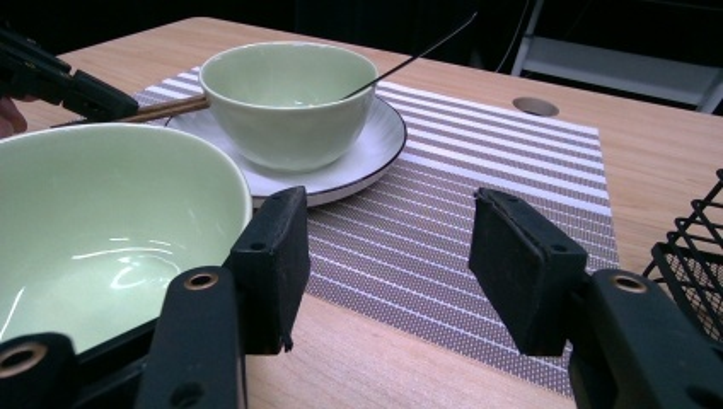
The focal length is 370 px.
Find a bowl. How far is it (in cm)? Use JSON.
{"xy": [277, 86], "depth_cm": 30.7}
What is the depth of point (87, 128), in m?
0.151
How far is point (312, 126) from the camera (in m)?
0.223
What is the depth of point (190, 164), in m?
0.156
